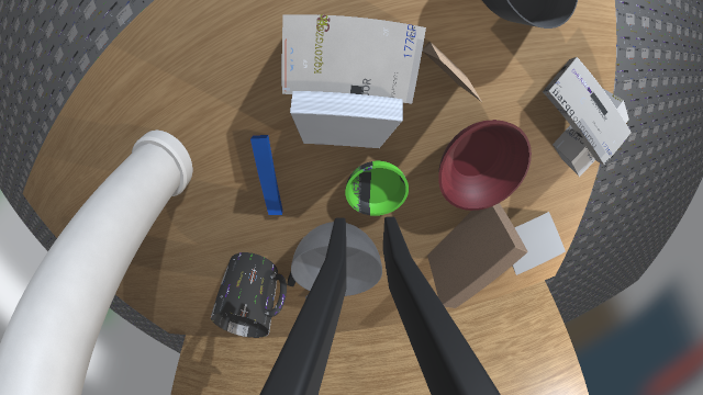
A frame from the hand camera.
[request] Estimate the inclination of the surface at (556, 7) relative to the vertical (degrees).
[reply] 1 degree
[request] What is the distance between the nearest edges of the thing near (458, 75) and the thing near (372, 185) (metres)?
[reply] 0.109 m
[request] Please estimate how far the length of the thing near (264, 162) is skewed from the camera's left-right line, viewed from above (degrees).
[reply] 90 degrees
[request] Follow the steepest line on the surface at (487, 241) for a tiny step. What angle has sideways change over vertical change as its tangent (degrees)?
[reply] 0 degrees
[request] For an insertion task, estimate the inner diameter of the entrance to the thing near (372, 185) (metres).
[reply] 0.065 m
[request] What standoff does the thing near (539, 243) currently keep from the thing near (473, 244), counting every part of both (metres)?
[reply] 0.061 m
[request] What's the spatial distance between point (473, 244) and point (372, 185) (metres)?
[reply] 0.154 m
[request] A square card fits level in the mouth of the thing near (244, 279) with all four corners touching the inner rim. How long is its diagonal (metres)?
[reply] 0.089 m
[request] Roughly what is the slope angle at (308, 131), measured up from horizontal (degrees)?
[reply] 49 degrees
